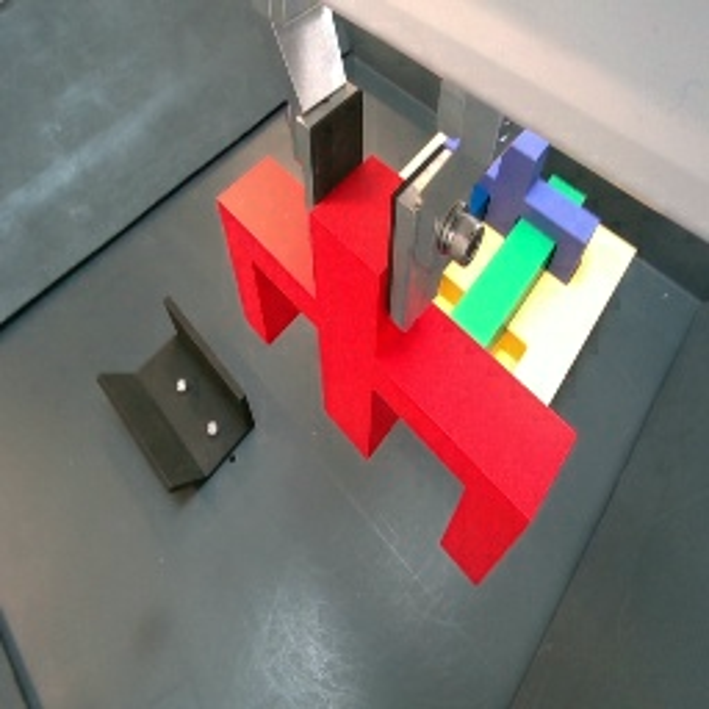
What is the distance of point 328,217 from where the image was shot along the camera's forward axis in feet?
0.47

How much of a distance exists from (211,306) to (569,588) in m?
0.40

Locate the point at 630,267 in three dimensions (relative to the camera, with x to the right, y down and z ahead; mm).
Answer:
(325, -75, 491)

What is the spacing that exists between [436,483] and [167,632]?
0.24m

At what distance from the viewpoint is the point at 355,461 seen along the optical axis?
15.82 inches

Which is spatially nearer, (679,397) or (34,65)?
(679,397)

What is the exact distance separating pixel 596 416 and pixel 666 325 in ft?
0.42

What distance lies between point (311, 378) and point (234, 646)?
0.19 m

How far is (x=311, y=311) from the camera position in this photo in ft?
0.59

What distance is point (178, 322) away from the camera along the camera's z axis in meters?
0.41

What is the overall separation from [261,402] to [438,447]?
0.971 ft

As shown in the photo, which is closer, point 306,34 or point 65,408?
point 306,34

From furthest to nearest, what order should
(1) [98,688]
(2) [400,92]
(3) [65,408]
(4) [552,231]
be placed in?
(2) [400,92] > (3) [65,408] > (4) [552,231] > (1) [98,688]

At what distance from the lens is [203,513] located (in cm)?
38.4

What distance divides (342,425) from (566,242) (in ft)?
0.94

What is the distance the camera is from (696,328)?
1.449ft

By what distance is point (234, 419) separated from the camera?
413 mm

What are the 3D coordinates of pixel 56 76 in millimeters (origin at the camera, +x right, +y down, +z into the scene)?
(-320, -230, 472)

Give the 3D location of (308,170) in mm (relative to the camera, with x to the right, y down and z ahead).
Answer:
(-12, -44, 138)

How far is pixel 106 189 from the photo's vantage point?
508 millimetres

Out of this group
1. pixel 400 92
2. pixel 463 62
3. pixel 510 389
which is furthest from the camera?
pixel 400 92

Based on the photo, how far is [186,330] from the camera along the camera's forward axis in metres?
0.41

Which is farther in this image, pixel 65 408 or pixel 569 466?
pixel 65 408
